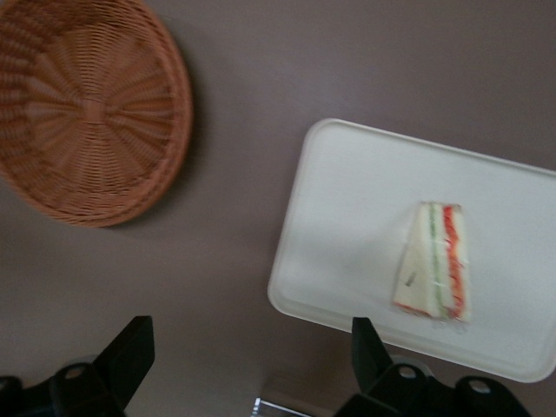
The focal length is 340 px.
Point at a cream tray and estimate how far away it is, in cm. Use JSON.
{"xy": [347, 218], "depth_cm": 43.6}
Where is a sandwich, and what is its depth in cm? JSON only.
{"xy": [434, 261], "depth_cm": 42.2}
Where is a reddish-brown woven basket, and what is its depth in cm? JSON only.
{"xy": [88, 114], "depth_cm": 44.9}
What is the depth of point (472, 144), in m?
0.402
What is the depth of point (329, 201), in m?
0.435
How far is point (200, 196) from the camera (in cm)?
45.7
